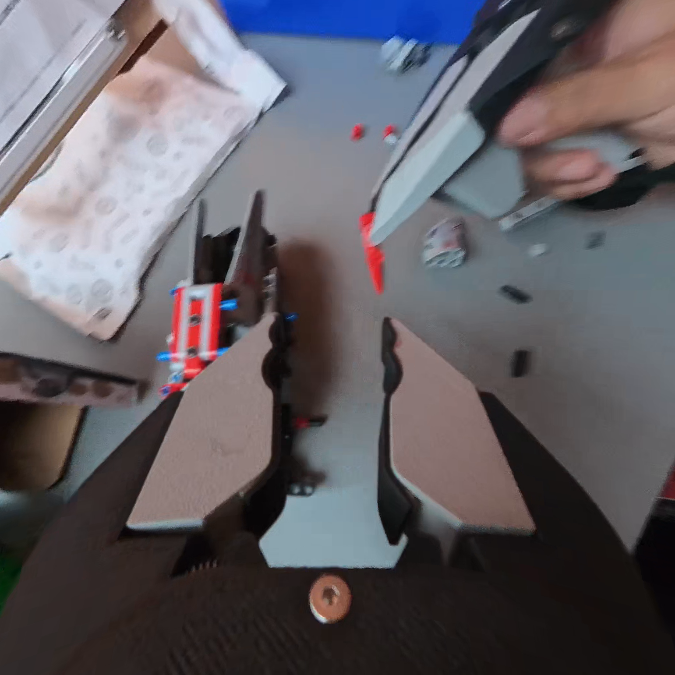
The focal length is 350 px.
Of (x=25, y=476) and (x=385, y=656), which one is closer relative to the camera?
(x=385, y=656)

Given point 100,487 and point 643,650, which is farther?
point 100,487

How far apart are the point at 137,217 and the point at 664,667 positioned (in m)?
0.37

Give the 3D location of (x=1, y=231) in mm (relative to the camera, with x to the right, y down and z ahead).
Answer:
(-317, -99, 334)

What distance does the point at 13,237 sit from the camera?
0.32 m

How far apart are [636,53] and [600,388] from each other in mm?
163

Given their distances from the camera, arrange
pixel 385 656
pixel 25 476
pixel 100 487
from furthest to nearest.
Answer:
1. pixel 25 476
2. pixel 100 487
3. pixel 385 656

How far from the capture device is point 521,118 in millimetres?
152

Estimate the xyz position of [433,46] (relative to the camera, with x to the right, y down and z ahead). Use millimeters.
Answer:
(85, -256, 326)

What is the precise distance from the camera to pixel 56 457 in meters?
0.26

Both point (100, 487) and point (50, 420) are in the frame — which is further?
point (50, 420)

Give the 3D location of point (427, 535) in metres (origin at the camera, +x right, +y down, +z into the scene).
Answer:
(0.017, 0.038, 0.065)

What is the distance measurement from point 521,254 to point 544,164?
0.07 meters

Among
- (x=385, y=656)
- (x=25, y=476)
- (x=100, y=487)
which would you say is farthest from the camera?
(x=25, y=476)

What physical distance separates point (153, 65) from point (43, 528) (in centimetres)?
42.3

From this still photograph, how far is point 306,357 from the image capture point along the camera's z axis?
0.25 metres

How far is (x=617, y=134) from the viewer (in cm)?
17.8

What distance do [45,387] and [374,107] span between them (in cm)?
32.5

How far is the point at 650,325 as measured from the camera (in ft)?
0.72

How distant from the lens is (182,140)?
32.5 centimetres

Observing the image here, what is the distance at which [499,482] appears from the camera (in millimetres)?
69

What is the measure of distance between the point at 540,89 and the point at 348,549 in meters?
0.25

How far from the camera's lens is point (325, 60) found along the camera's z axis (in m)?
0.35
